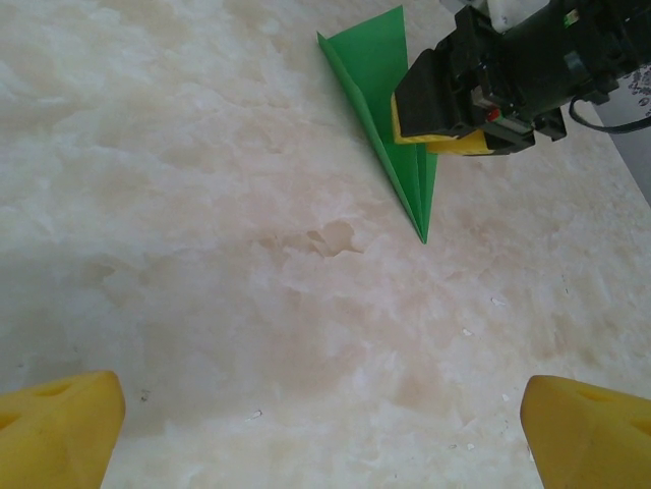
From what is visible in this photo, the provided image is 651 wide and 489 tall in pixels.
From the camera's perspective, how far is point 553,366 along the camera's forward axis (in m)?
0.34

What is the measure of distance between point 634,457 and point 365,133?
1.025 ft

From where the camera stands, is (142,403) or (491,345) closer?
(142,403)

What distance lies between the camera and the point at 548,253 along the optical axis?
41.3cm

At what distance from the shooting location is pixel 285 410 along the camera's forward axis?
0.722 ft

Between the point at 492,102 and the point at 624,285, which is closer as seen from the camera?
the point at 492,102

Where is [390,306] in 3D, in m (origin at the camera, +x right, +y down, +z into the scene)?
(0.051, 0.041, 0.285)

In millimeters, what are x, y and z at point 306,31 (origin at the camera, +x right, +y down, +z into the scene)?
(-11, -202, 371)

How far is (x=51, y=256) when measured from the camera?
0.20 meters

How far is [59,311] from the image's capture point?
0.19m

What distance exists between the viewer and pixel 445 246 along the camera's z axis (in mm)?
339

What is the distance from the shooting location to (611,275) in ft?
1.50

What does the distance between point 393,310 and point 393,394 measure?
0.06 m

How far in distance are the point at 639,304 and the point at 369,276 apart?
0.38 meters

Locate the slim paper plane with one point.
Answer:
(387,132)

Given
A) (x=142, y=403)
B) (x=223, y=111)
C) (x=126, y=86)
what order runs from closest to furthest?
(x=142, y=403) < (x=126, y=86) < (x=223, y=111)

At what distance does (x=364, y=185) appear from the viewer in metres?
0.32
